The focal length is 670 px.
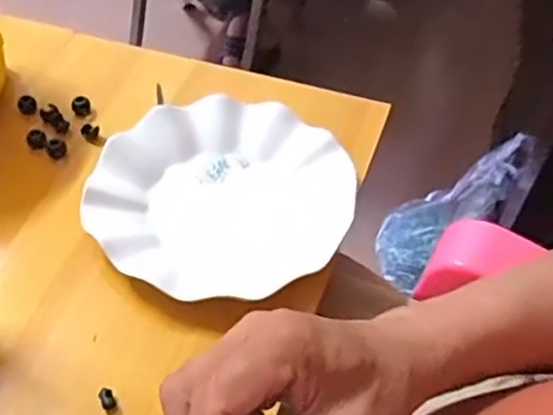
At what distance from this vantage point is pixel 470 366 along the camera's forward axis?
0.34 metres

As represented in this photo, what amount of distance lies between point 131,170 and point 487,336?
0.906 feet

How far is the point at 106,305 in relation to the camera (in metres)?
0.43

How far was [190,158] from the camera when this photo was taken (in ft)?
1.69

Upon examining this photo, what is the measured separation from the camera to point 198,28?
153.8 centimetres

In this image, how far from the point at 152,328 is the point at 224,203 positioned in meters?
0.12

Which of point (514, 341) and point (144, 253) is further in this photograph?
point (144, 253)

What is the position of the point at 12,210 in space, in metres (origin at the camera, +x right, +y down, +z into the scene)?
(-0.201, 0.002, 0.493)

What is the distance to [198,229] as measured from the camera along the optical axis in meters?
0.48

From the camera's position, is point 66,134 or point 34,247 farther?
point 66,134

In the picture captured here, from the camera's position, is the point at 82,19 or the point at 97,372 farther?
the point at 82,19

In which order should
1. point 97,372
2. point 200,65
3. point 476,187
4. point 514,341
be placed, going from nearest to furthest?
point 514,341 → point 97,372 → point 200,65 → point 476,187

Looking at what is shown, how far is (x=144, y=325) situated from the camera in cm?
42.0

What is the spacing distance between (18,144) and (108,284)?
0.18m

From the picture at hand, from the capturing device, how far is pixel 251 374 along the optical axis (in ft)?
0.90

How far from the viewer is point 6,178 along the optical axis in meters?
0.51

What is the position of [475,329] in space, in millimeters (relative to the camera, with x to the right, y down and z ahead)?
(96, 60, 340)

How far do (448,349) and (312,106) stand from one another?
30.4 cm

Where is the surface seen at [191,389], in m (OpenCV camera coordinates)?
(-0.037, 0.080, 0.287)

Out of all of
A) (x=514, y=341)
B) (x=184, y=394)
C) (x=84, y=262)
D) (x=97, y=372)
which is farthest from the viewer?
(x=84, y=262)

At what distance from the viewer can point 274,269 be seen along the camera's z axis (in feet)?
1.49

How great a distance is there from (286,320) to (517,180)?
0.72 m

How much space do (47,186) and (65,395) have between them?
18.4 centimetres
